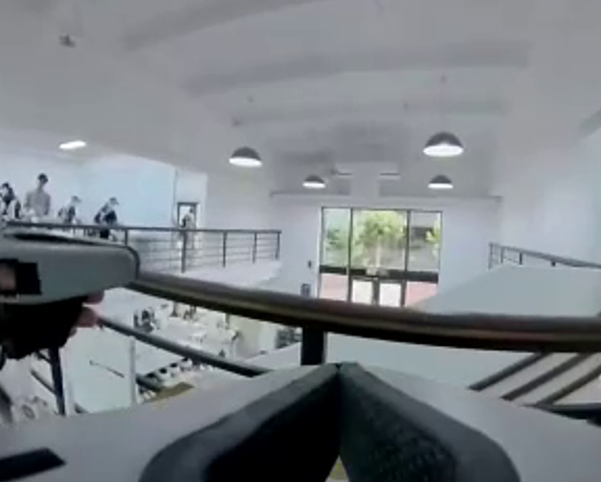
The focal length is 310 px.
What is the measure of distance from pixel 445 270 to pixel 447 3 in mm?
4972

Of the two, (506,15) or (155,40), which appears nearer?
(506,15)

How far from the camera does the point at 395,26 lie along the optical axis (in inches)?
133.69

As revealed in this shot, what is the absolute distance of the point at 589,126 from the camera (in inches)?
78.67

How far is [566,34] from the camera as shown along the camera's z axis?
2.02m

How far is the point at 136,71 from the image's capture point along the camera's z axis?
16.537 feet

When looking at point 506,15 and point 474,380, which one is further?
point 506,15

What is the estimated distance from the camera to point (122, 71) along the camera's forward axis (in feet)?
16.08

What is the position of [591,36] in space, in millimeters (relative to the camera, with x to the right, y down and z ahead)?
(2320, -1623, 1588)

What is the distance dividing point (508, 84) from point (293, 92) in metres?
3.80

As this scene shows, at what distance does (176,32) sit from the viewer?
152.06 inches

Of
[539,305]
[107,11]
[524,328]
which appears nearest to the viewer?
[524,328]

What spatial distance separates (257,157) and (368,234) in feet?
9.37

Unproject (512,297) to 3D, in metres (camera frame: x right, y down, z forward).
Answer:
(1.485, 0.431, 1.938)

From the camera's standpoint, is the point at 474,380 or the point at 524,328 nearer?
the point at 524,328

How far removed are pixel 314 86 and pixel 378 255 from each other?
364.4 centimetres

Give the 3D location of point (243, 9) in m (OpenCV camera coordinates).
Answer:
(-0.795, -2.882, 3.370)

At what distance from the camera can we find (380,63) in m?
4.28

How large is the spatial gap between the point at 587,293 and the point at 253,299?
2.33m

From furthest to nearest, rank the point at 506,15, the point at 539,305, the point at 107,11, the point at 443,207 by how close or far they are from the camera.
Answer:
the point at 443,207 > the point at 107,11 > the point at 506,15 > the point at 539,305

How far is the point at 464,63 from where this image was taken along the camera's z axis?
12.625 feet

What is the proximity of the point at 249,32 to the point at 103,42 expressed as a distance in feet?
8.13

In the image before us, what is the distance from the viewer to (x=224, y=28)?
12.662 feet
